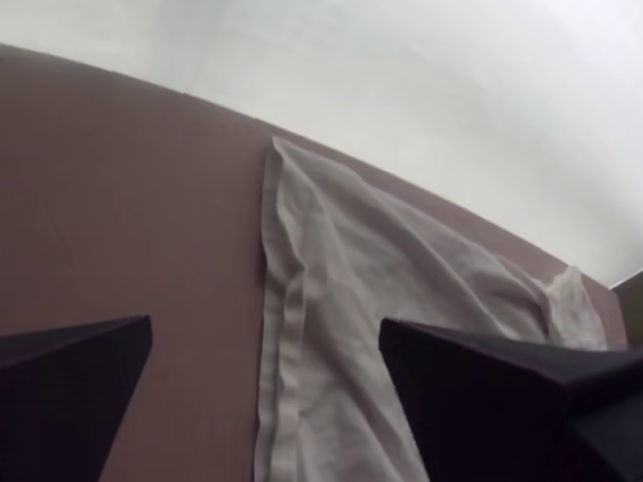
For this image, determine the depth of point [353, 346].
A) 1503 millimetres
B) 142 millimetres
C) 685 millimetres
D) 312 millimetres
D
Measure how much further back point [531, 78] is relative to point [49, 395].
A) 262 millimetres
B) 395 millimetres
B
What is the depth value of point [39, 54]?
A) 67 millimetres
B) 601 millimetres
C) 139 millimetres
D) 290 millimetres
D
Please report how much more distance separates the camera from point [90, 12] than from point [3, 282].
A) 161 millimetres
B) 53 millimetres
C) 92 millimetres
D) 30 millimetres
A
